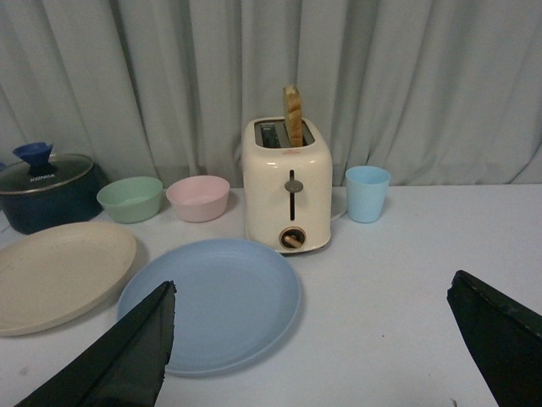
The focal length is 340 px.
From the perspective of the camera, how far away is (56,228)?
564 mm

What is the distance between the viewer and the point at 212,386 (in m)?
0.345

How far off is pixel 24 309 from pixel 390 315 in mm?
475

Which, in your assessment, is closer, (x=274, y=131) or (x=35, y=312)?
(x=35, y=312)

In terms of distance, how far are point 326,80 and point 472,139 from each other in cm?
31.5

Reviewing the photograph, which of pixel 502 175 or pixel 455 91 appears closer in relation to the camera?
pixel 455 91

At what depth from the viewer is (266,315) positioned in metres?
0.417

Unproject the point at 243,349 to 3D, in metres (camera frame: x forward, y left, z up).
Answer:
(0.376, 0.031, -0.159)

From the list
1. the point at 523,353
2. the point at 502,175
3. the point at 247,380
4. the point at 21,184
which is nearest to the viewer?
the point at 523,353

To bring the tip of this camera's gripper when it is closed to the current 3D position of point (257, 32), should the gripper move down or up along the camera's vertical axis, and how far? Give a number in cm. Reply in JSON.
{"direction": "up", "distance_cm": 30.0}

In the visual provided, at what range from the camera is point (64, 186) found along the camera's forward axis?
57.4cm

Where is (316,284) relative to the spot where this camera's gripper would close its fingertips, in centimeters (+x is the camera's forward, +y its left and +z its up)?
(37.1, -5.5, -8.5)

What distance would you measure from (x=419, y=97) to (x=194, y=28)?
399mm

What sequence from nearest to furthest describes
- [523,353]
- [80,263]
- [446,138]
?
[523,353], [80,263], [446,138]

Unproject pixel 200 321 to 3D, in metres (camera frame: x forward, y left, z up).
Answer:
(0.412, 0.087, -0.140)

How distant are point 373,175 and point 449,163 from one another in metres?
0.193

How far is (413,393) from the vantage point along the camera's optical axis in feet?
1.101

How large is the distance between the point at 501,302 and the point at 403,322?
1.199 ft

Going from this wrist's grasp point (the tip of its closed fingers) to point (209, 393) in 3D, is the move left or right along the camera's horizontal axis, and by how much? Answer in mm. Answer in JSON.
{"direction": "left", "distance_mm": 70}

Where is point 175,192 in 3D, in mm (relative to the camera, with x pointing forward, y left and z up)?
(657, 186, 30)

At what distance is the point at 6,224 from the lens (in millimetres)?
626

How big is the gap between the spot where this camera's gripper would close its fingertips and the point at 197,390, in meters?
0.302

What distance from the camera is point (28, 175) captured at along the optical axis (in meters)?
0.592

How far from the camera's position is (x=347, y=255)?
20.60 inches

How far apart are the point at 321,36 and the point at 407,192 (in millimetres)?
353

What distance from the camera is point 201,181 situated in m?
0.680

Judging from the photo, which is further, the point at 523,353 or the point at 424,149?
the point at 424,149
